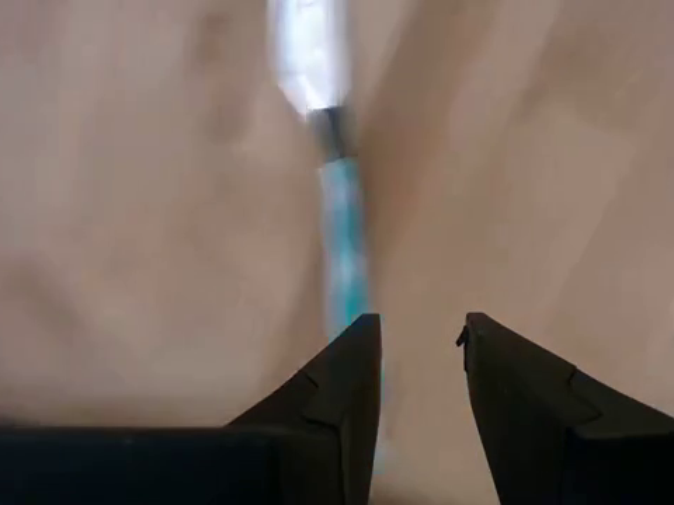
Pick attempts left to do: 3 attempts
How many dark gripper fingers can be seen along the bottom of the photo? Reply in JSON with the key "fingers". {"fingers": 2}
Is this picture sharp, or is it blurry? Mostly blurry
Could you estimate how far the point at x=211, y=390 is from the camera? 17.2 cm.
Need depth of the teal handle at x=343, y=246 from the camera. 15.9 cm.
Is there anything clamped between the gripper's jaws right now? No, nothing
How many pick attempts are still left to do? 3 attempts
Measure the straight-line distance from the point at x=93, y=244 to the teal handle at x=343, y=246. 8.2 cm.
